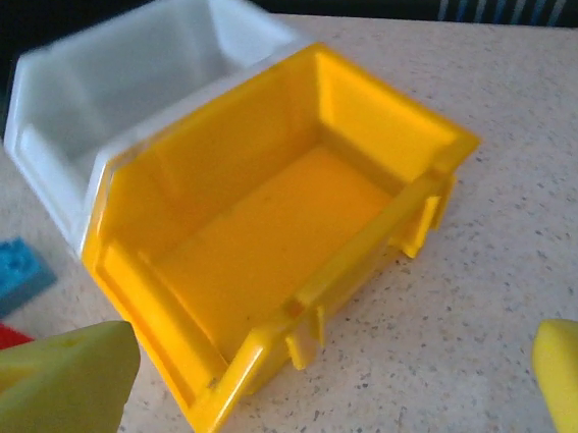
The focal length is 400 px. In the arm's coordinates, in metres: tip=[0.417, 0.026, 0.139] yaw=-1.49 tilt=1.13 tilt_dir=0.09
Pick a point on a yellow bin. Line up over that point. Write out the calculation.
Yellow bin: at (241, 224)
Going straight down, the gripper lands at: (337, 427)
Gap right in the picture ≈ -0.059 m
Gap up in the picture ≈ 0.113 m
Picture right, in the arm's axes = (cos(yaw), sin(yaw)) = (cos(-1.49), sin(-1.49)) = (0.081, -0.997)
Picture up, in the arm's axes = (-sin(yaw), cos(yaw)) = (0.997, 0.081)
Move = gap right × picture right + gap up × picture up = -0.059 × (0.081, -0.997) + 0.113 × (0.997, 0.081) = (0.108, 0.068) m
Target = tip + move = (0.417, 0.026) + (0.108, 0.068) = (0.525, 0.094) m
Length of the move = √(0.108² + 0.068²) = 0.128 m
Lined up before the move (within 0.02 m)? 0.128 ≥ 0.02, so no
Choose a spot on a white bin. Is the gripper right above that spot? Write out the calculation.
White bin: at (98, 91)
Going straight down, the gripper lands at: (337, 427)
Gap right in the picture ≈ -0.160 m
Gap up in the picture ≈ 0.195 m
Picture right, in the arm's axes = (cos(yaw), sin(yaw)) = (cos(-1.49), sin(-1.49)) = (0.081, -0.997)
Picture up, in the arm's axes = (-sin(yaw), cos(yaw)) = (0.997, 0.081)
Move = gap right × picture right + gap up × picture up = -0.160 × (0.081, -0.997) + 0.195 × (0.997, 0.081) = (0.181, 0.175) m
Target = tip + move = (0.417, 0.026) + (0.181, 0.175) = (0.598, 0.201) m
Length of the move = √(0.181² + 0.175²) = 0.252 m
Lined up (within 0.02 m)? 0.252 ≥ 0.02, so no
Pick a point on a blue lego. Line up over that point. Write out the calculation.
Blue lego: at (25, 275)
Going straight down, the gripper lands at: (337, 427)
Gap right in the picture ≈ -0.174 m
Gap up in the picture ≈ 0.072 m
Picture right, in the arm's axes = (cos(yaw), sin(yaw)) = (cos(-1.49), sin(-1.49)) = (0.081, -0.997)
Picture up, in the arm's axes = (-sin(yaw), cos(yaw)) = (0.997, 0.081)
Move = gap right × picture right + gap up × picture up = -0.174 × (0.081, -0.997) + 0.072 × (0.997, 0.081) = (0.058, 0.179) m
Target = tip + move = (0.417, 0.026) + (0.058, 0.179) = (0.475, 0.205) m
Length of the move = √(0.058² + 0.179²) = 0.188 m
Lined up before the move (within 0.02 m)? 0.188 ≥ 0.02, so no
